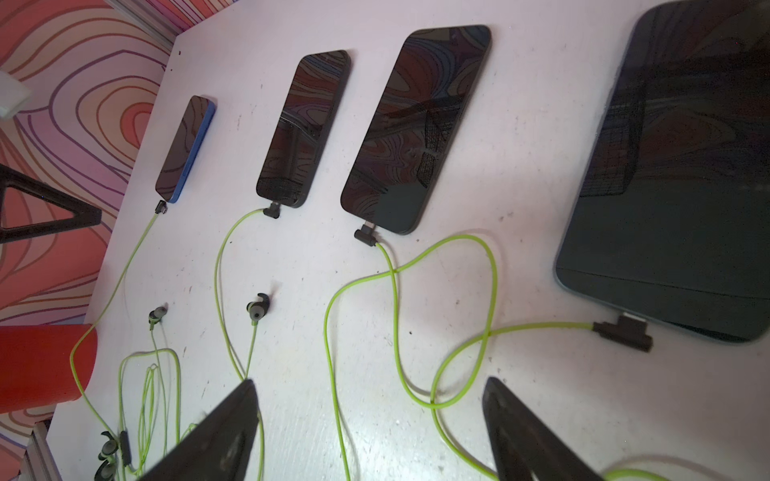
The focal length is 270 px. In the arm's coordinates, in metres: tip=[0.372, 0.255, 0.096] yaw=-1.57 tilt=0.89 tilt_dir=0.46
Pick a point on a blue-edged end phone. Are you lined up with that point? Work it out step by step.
Blue-edged end phone: at (199, 112)
Going straight down, the gripper lands at: (436, 369)
Error right in the image ≈ -0.320 m
Error up in the image ≈ 0.299 m
Image right, in the arm's axes = (cos(yaw), sin(yaw)) = (cos(-1.57), sin(-1.57)) = (0.001, -1.000)
Image up, in the arm's axes = (-sin(yaw), cos(yaw)) = (1.000, 0.001)
Move = error right * image right + error up * image up = -0.320 * (0.001, -1.000) + 0.299 * (1.000, 0.001) = (0.299, 0.320) m
Target = tip + move = (0.372, 0.255) + (0.299, 0.320) = (0.671, 0.575) m
Distance to move = sqrt(0.299^2 + 0.320^2) = 0.438 m
Lined up (within 0.02 m)? 0.438 >= 0.02, so no
